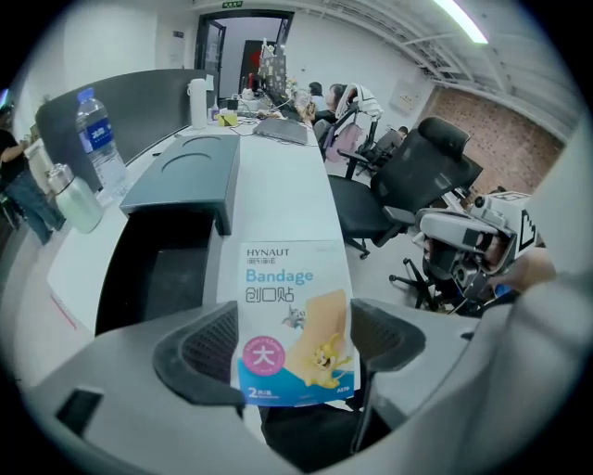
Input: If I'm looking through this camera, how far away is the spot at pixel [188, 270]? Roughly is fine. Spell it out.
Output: Sixteen centimetres.
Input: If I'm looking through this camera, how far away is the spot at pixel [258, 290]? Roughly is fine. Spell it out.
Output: Sixteen centimetres.
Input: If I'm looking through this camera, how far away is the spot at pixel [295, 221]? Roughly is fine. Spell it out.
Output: Twenty-five centimetres.
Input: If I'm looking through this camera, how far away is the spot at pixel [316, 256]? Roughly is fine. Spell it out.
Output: Twenty-two centimetres.
